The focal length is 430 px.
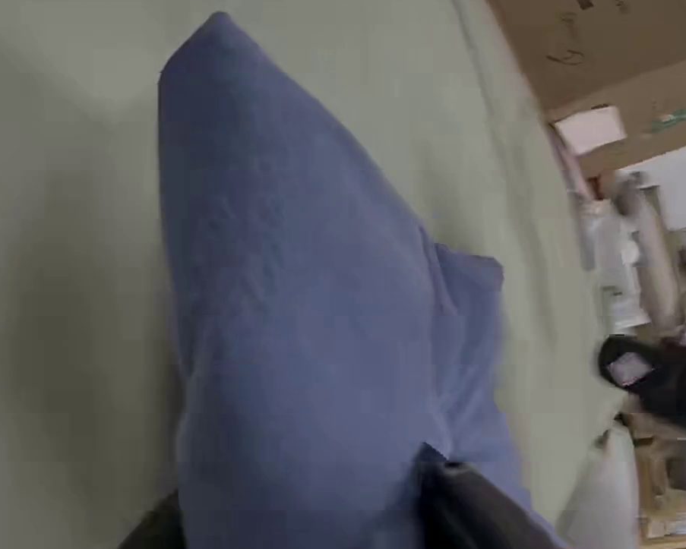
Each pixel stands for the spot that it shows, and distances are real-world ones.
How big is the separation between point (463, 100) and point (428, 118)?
11.3cm

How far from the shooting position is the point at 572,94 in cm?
77.4

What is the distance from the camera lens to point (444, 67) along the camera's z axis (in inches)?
15.47

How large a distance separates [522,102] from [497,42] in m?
0.141

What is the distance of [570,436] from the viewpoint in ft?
1.341

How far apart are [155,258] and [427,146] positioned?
23.0 cm

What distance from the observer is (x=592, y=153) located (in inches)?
39.54

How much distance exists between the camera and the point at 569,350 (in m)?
0.465

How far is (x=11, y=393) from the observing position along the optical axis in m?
0.089

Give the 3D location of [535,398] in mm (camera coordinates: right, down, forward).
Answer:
(170, 109, 348)

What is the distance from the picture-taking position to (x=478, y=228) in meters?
0.333

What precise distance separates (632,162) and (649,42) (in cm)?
52.1

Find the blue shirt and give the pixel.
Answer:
[288, 317]

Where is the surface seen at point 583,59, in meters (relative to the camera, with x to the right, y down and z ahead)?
(0.513, -0.454, 0.754)

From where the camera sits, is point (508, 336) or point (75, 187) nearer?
point (75, 187)

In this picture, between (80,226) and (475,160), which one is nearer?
(80,226)

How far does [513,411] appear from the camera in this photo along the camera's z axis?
0.305 metres

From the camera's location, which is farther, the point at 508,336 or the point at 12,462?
the point at 508,336
